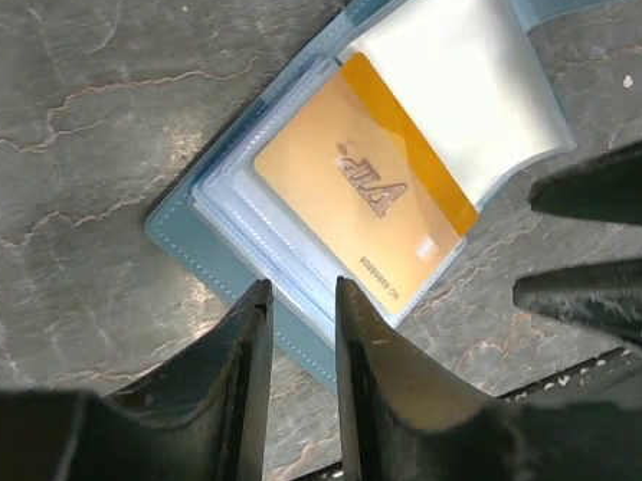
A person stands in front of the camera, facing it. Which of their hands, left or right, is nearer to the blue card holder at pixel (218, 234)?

Right

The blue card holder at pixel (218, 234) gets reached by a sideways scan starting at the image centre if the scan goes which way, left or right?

Left

